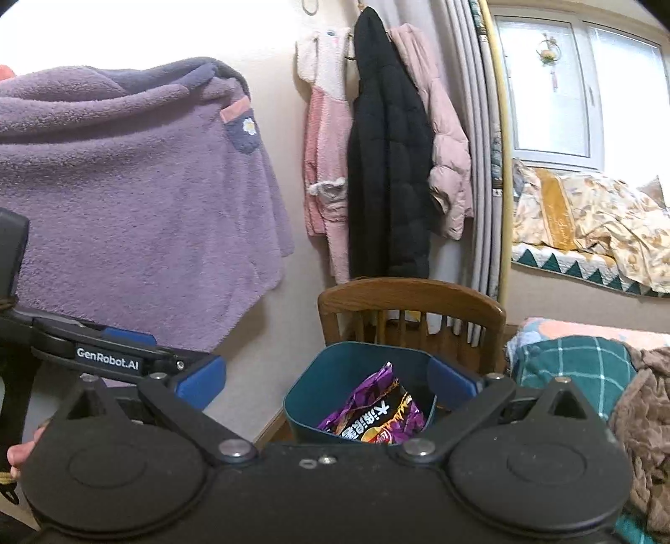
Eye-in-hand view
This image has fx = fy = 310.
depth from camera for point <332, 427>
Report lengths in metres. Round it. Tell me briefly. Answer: The distance between the lens and point <332, 427> is 0.47 metres.
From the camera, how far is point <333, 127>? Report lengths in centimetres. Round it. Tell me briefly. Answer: The camera sees point <333, 127> at a depth of 111 centimetres.
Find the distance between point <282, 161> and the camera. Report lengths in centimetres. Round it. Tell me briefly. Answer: From the viewpoint of this photo, point <282, 161> is 110 centimetres away.
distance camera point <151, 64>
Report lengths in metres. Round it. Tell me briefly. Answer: From the lens, point <151, 64> is about 0.53 metres away.
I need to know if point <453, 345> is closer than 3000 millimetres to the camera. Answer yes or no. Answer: Yes
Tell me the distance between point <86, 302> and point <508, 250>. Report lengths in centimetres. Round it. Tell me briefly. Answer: Point <86, 302> and point <508, 250> are 150 centimetres apart.
